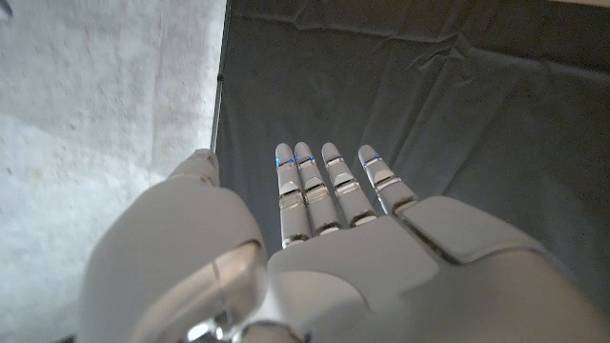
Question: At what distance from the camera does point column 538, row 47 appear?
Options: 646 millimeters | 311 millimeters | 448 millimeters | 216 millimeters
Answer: 311 millimeters

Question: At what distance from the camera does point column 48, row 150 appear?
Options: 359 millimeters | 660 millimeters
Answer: 660 millimeters

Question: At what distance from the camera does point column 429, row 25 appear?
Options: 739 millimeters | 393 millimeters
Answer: 393 millimeters

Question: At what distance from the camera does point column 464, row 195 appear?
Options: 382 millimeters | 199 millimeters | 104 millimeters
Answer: 382 millimeters

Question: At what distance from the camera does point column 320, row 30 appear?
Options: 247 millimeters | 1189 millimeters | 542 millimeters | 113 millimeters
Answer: 542 millimeters

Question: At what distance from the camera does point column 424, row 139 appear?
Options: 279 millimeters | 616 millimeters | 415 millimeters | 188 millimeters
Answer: 415 millimeters

